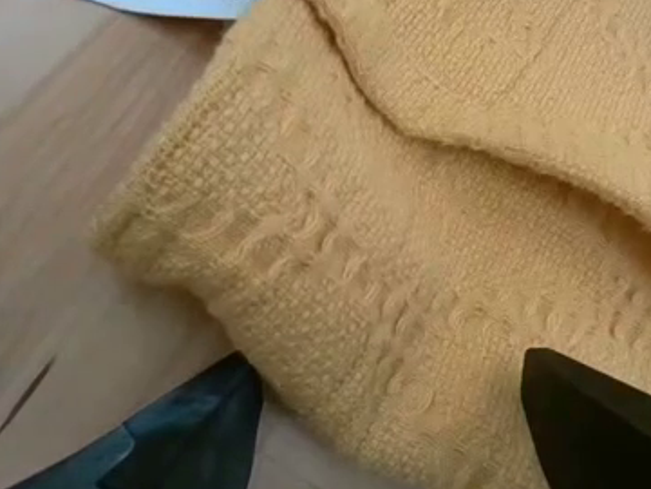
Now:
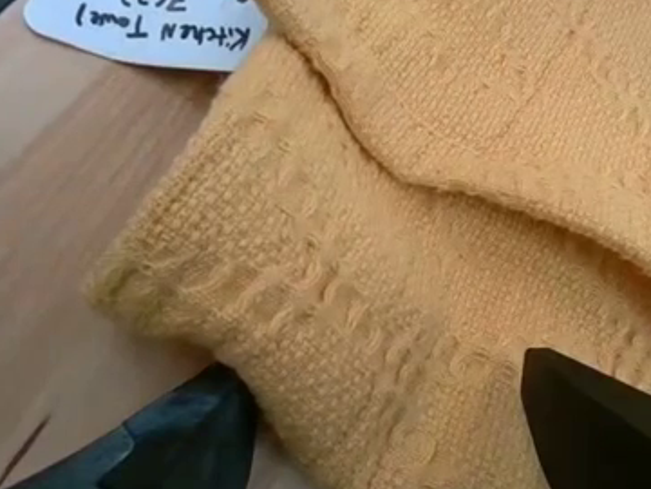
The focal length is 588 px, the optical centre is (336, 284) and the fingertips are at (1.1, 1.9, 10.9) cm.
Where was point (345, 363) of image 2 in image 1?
[341, 313]
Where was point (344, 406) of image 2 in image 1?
[340, 354]
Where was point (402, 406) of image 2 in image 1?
[399, 357]
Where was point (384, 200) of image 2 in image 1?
[387, 153]
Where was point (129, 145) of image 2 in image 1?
[130, 93]
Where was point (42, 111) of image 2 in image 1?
[43, 58]
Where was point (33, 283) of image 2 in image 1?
[36, 228]
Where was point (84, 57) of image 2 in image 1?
[85, 4]
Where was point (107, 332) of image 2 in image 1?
[109, 275]
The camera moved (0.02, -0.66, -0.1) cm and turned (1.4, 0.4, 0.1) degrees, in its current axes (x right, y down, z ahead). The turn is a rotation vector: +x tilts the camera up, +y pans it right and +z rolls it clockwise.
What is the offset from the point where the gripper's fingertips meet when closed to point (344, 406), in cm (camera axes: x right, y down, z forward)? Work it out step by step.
Same point in image 1: (340, 354)
Lens distortion: small
Without the rotation = (340, 354) rotated by (-1.4, -0.4, -0.1) degrees = (336, 369)
Shift in y = 369 − 406 = -37 px
Pixels from centre = 369 − 284 = 85 px
Depth = (focal length × move down − pixels from centre × move ahead) / shift = (588 × (-0.66) − 85 × (-0.1)) / (-37) = (-388.08 − (-8.5)) / (-37) = -379.58 / (-37) = 10.3 cm
Right of the camera = (x − centre x) × depth / focal length = (344 − 336) × 10.3 / 588 = 0.1 cm
Down from the camera = (y − centre y) × depth / focal length = (406 − 284) × 10.3 / 588 = 2.1 cm
From the fingertips = (right, down, depth) − fingertips = (0.1, 2.1, 10.3) − (1.1, 1.9, 10.9) = (-1.0, 0.2, -0.6) cm
If I closed now, would that point be between the fingertips? yes
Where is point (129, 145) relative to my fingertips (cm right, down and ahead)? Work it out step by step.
Same point in image 1: (130, 93)
Lens distortion: small
Without the rotation = (130, 93) rotated by (-1.4, -0.4, -0.1) degrees = (127, 109)
Shift in y = 109 − 145 = -36 px
Pixels from centre = 109 − 284 = -175 px
Depth = (focal length × move down − pixels from centre × move ahead) / shift = (588 × (-0.66) − (-175) × (-0.1)) / (-36) = (-388.08 − 17.5) / (-36) = -405.58 / (-36) = 11.3 cm
Right of the camera = (x − centre x) × depth / focal length = (129 − 336) × 11.3 / 588 = -4.0 cm
Down from the camera = (y − centre y) × depth / focal length = (145 − 284) × 11.3 / 588 = -2.7 cm
From the fingertips = (right, down, depth) − fingertips = (-4.0, -2.7, 11.3) − (1.1, 1.9, 10.9) = (-5.1, -4.6, 0.4) cm
If I closed now, would that point be between the fingertips? no
